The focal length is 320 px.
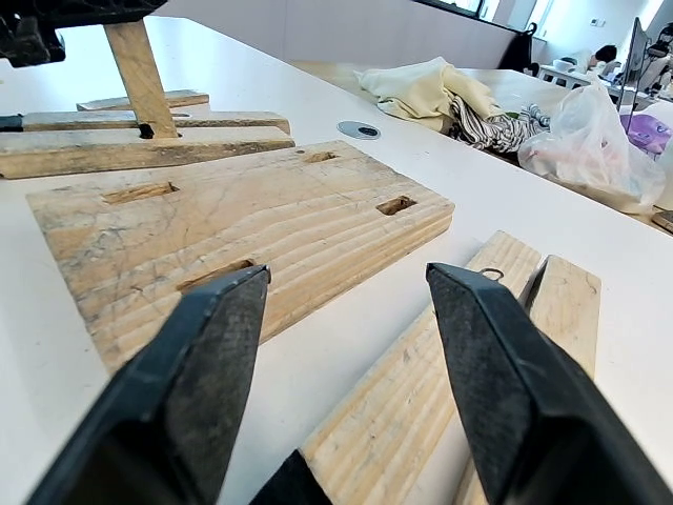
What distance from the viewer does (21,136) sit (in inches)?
8.78

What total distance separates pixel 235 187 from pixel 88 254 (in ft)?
0.292

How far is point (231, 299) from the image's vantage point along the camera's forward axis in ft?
0.245

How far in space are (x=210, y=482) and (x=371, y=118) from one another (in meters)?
0.470

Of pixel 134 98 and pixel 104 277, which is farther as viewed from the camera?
pixel 134 98

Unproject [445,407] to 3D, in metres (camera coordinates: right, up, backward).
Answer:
(0.040, -0.055, -0.123)

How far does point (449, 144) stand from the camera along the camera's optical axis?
0.430m

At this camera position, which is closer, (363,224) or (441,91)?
(363,224)

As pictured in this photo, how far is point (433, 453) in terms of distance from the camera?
125 mm

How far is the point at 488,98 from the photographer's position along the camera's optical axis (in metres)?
0.489

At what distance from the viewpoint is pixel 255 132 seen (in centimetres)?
30.8

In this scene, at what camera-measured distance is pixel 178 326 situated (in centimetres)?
6.3

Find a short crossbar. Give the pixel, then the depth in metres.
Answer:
(135, 65), 0.226 metres

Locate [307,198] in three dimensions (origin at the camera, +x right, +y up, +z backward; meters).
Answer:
(-0.022, 0.044, -0.211)

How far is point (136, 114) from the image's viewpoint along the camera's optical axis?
0.244m

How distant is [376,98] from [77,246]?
1.696 feet

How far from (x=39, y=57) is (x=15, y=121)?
8.6cm
